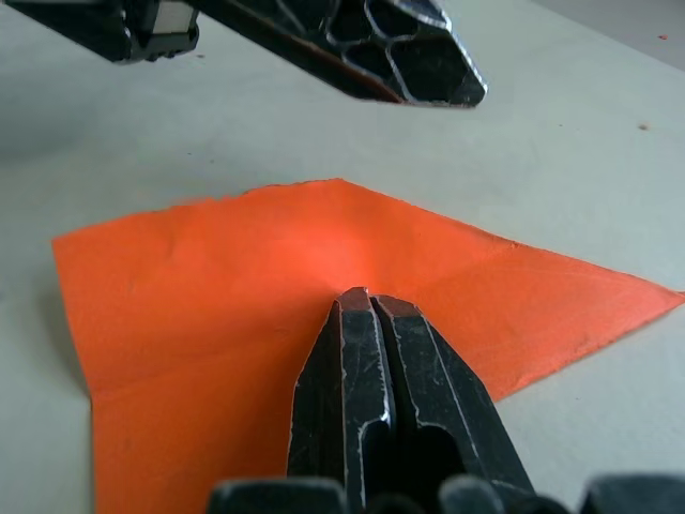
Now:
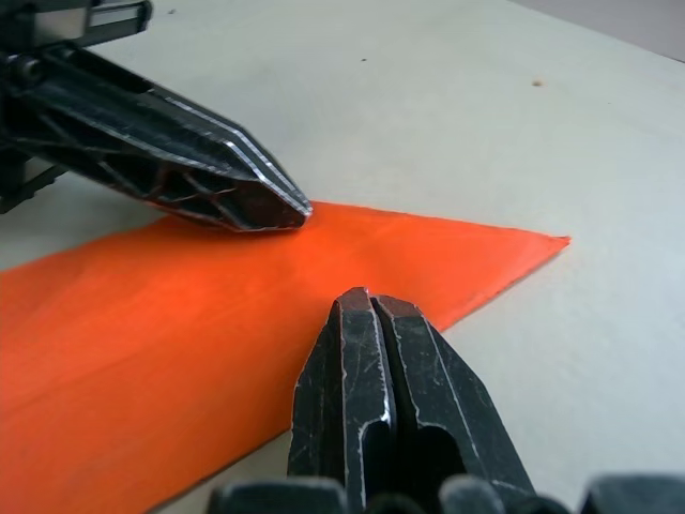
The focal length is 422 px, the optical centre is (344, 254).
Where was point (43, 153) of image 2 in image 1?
moved
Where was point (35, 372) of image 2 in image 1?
[133, 352]
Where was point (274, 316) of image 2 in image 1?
hidden
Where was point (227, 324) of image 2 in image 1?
hidden
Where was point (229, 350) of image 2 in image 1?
hidden
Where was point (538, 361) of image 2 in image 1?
[655, 426]
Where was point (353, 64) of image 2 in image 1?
hidden
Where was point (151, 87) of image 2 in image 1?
moved
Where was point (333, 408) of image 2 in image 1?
on the gripper
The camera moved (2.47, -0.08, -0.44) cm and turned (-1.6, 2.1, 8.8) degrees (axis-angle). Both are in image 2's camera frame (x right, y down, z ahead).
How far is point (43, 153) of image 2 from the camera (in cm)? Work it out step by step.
Match in image 1: it moved, so can't triangulate
Depth ≈ 10.0 cm
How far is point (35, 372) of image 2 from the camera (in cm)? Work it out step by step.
Match in image 1: (133, 352)
Lens distortion: small
Without the rotation = (133, 352) rotated by (1.6, -2.1, -8.8) degrees = (132, 374)
Shift in x = 132 - 35 = 97 px
Pixels from centre = 132 - 344 = -212 px
Depth = (focal length * move right - pixels from centre * move ahead) / shift = (422 * 2.47 - (-212) * (-0.44)) / 97 = (1042.34 - 93.28) / 97 = 949.06 / 97 = 9.8 cm
